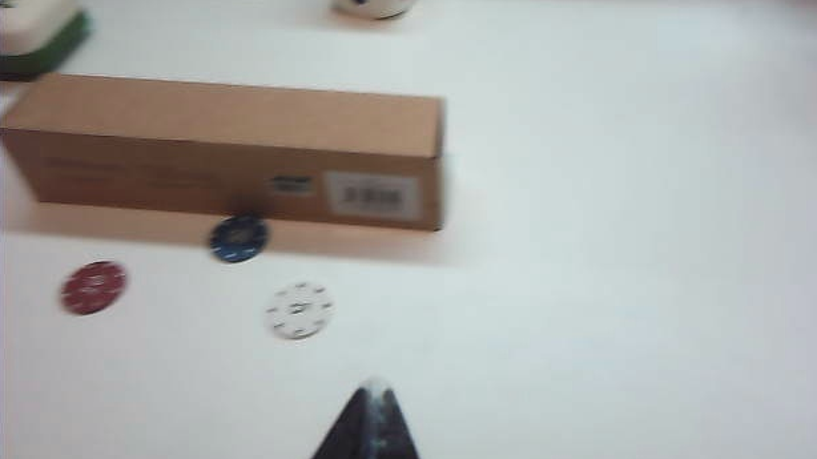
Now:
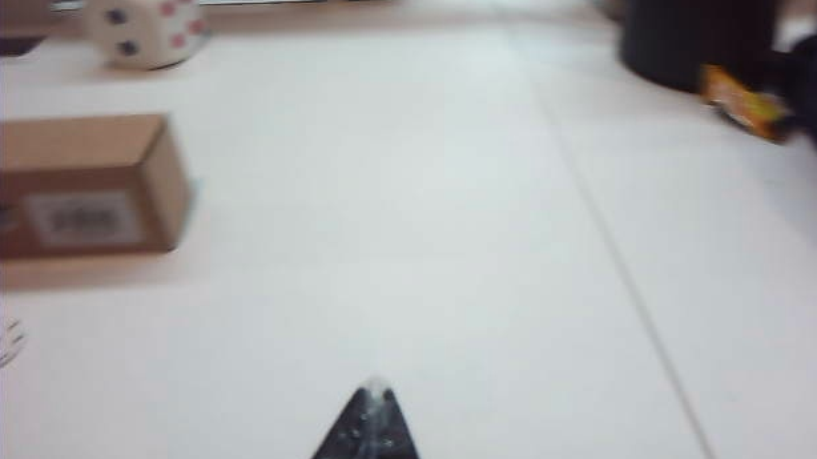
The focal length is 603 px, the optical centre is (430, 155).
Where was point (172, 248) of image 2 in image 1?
[438, 228]
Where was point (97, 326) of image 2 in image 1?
[389, 301]
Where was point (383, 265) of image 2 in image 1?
[646, 281]
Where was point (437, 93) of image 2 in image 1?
[670, 82]
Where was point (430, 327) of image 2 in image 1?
[706, 361]
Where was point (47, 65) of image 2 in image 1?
[277, 3]
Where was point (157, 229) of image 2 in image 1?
[433, 212]
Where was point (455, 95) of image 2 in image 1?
[690, 86]
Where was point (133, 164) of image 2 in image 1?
[429, 157]
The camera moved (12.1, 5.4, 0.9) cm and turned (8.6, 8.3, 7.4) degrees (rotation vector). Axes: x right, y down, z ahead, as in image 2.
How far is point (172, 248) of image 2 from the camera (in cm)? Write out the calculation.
Match in image 1: (438, 228)
Lens distortion: small
Without the rotation = (438, 228) rotated by (-8.6, -8.3, -7.4) degrees = (365, 327)
Disparity in x = 365 - 172 = 193 px
Pixels from centre = 365 - 430 = -65 px
Depth = (focal length * move right - pixels from centre * move ahead) / disparity = (603 * 12.1 - (-65) * 0.9) / 193 = (7296.3 - (-58.5)) / 193 = 7354.8 / 193 = 38.1 cm
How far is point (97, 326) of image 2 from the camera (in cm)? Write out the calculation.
Match in image 1: (389, 301)
Lens distortion: small
Without the rotation = (389, 301) rotated by (-8.6, -8.3, -7.4) degrees = (322, 415)
Disparity in x = 322 - 97 = 225 px
Pixels from centre = 322 - 430 = -108 px
Depth = (focal length * move right - pixels from centre * move ahead) / disparity = (603 * 12.1 - (-108) * 0.9) / 225 = (7296.3 - (-97.2)) / 225 = 7393.5 / 225 = 32.9 cm
